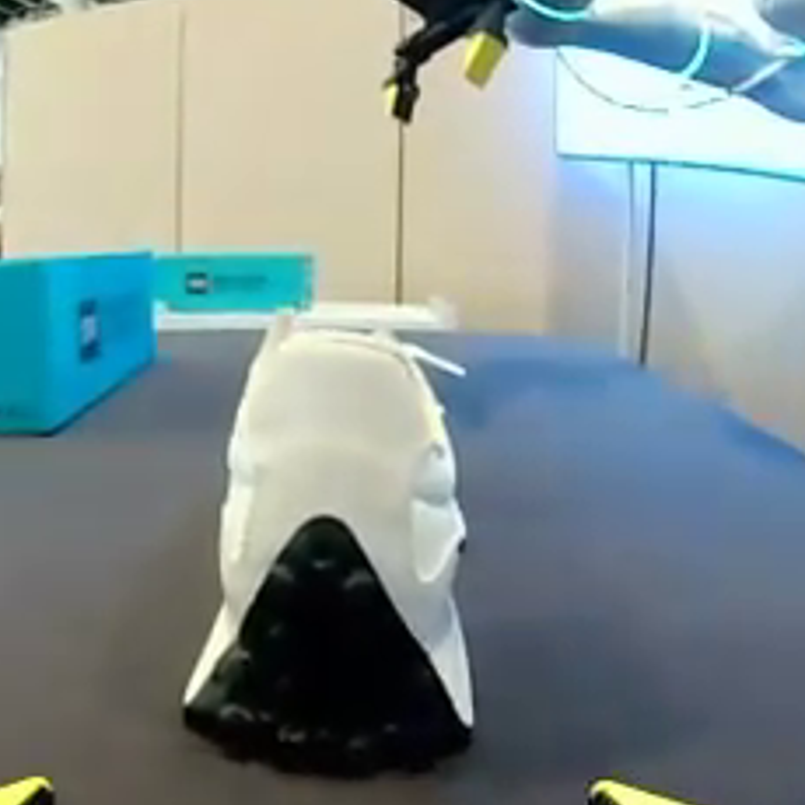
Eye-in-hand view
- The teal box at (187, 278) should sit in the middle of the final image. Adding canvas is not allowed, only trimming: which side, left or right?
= right
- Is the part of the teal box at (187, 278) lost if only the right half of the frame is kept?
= yes
